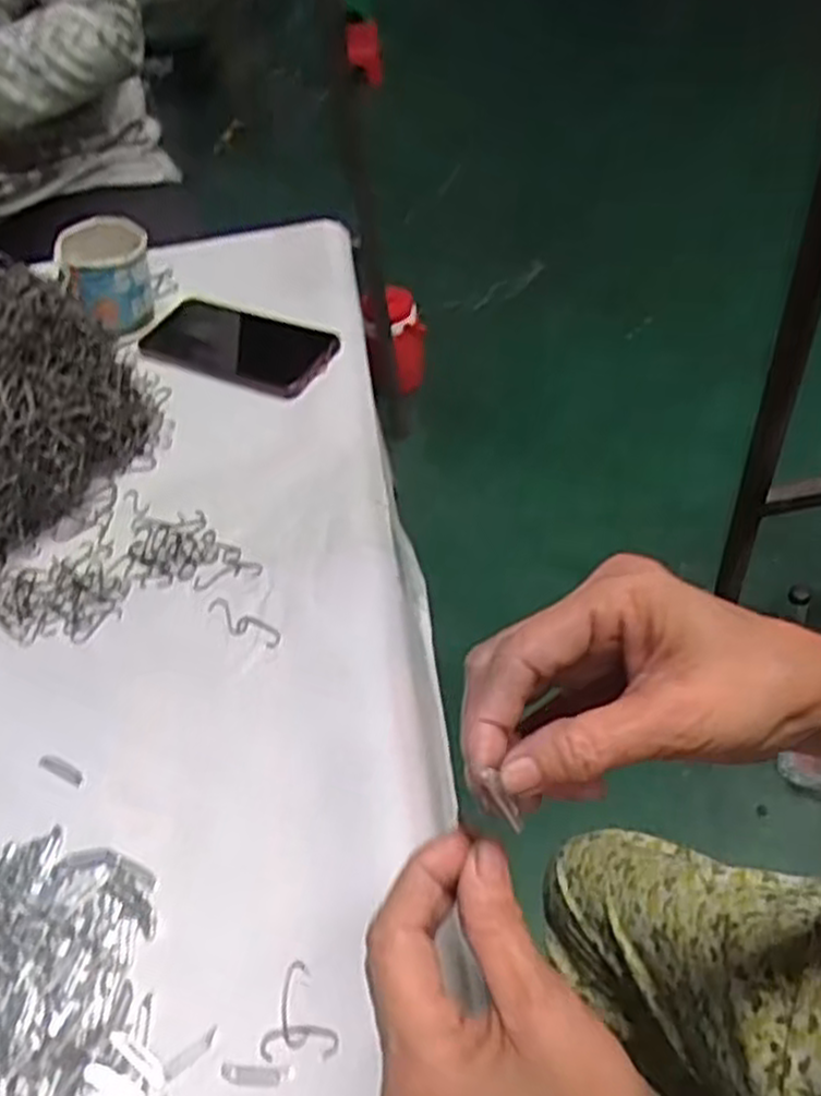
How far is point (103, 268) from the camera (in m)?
0.712
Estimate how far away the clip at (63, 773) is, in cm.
50.8
